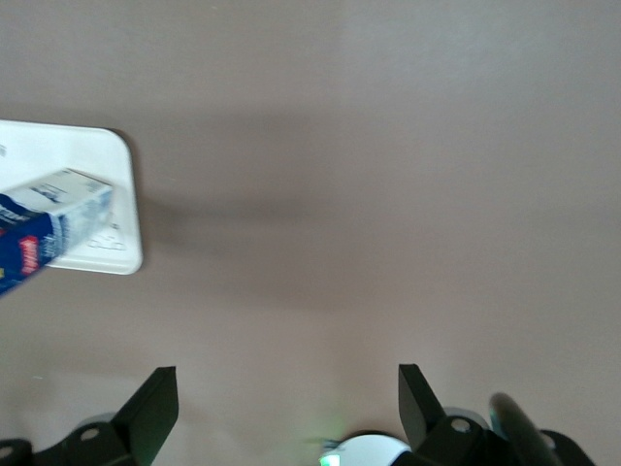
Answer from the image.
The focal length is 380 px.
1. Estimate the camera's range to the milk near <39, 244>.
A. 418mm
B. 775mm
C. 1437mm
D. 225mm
A.
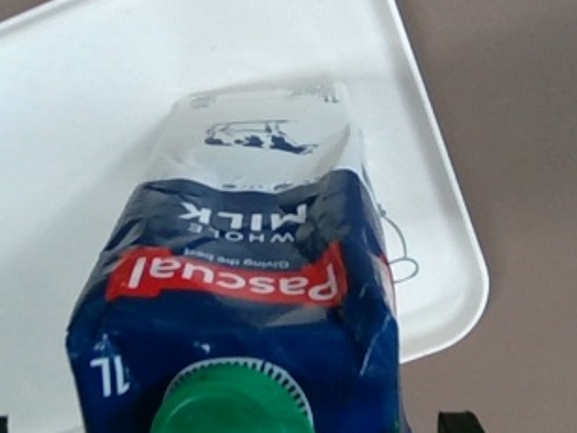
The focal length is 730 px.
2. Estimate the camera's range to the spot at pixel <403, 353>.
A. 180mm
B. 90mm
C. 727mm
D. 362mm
D.
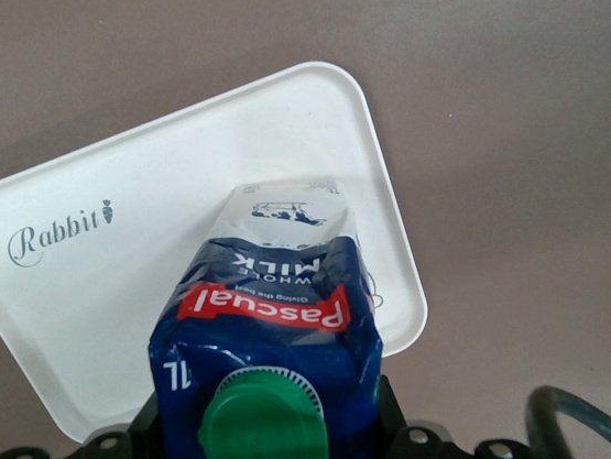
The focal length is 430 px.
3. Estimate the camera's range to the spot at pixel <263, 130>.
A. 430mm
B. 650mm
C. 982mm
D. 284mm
D.
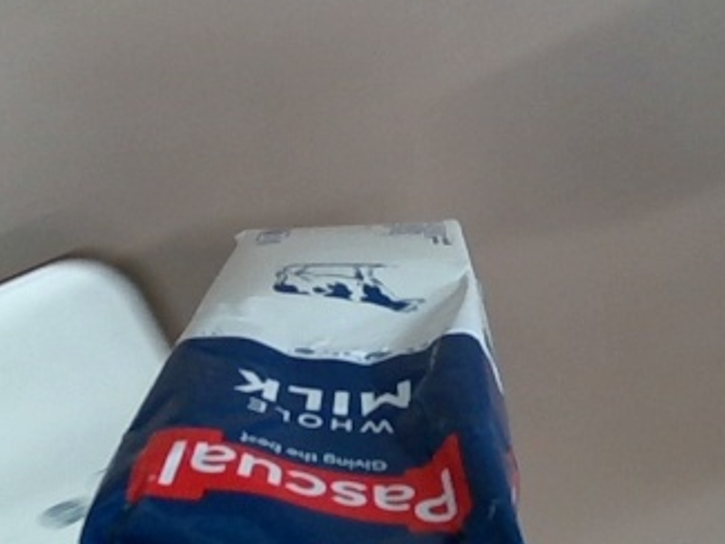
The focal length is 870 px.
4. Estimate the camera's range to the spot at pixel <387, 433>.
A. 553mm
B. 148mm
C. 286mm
B.
